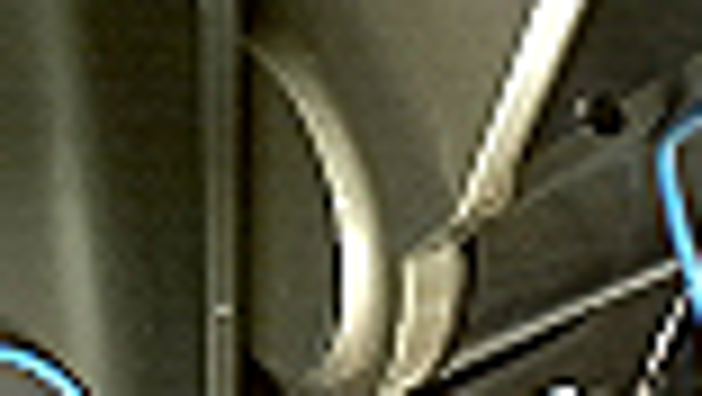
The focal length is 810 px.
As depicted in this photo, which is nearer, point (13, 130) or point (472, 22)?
point (472, 22)

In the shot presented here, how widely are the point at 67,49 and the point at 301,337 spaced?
0.102 meters

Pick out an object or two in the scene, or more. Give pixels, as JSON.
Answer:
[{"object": "blue cable", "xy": [697, 292]}]

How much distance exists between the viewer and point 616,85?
0.506ft

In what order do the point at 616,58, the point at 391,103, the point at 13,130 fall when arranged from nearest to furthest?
the point at 616,58
the point at 391,103
the point at 13,130

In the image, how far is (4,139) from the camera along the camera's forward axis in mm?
214

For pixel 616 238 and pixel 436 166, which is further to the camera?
pixel 616 238

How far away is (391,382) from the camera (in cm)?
21.2

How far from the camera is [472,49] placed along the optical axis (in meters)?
0.162

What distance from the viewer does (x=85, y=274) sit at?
0.237 metres

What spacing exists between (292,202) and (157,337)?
0.071m

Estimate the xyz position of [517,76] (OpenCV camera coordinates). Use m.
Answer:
(0.032, -0.024, 0.157)

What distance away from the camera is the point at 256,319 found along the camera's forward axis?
0.794 ft

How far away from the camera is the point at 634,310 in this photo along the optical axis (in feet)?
1.445

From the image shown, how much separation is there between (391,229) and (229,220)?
56 mm

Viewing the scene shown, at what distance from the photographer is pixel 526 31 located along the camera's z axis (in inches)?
6.01

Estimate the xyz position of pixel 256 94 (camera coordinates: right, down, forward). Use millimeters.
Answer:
(-25, -27, 212)

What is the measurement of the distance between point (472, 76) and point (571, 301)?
10.7cm
